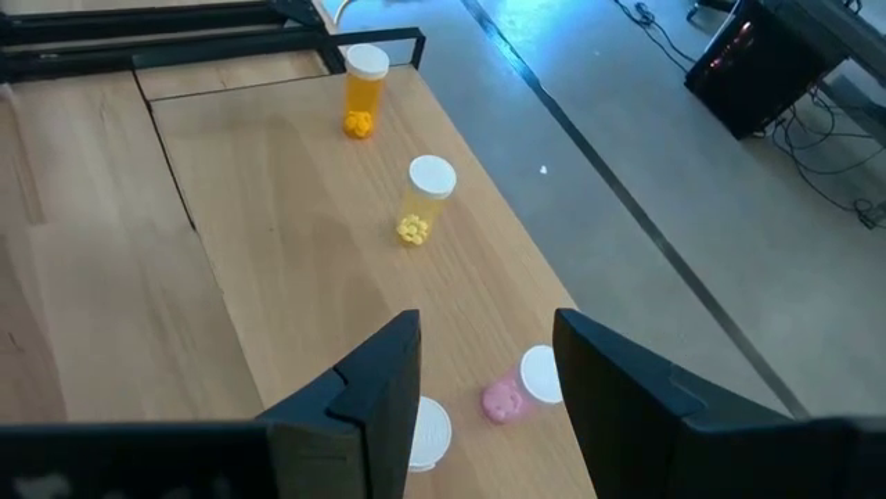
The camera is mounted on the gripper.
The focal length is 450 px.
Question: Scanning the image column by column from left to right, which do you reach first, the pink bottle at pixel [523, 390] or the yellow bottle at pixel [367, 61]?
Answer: the yellow bottle

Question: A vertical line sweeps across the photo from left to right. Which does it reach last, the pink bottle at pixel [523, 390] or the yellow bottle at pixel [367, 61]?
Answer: the pink bottle

